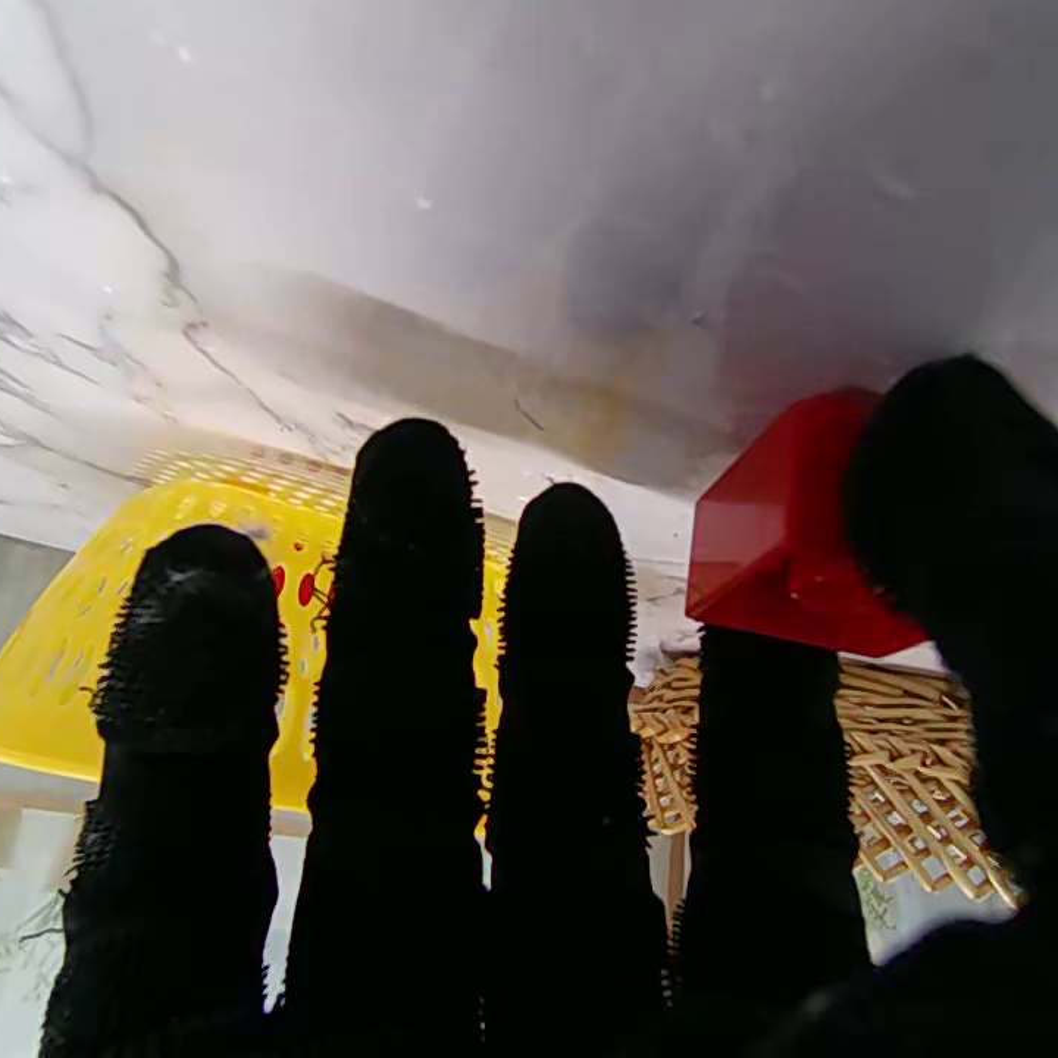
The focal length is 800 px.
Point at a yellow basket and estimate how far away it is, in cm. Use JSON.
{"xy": [269, 494], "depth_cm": 19.2}
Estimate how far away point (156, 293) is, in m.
0.111
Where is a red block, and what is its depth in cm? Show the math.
Pixel: (779, 585)
Edge pixels: (767, 429), (810, 642)
Span in the image = sqrt((810 - 767)^2 + (642 - 429)^2) = 217 px
Actual span: about 2.8 cm
Depth = focal length * actual span / span in the image = 800 * 2.8 / 217 = 10.3 cm
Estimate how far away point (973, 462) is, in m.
0.066
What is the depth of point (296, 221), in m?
0.088
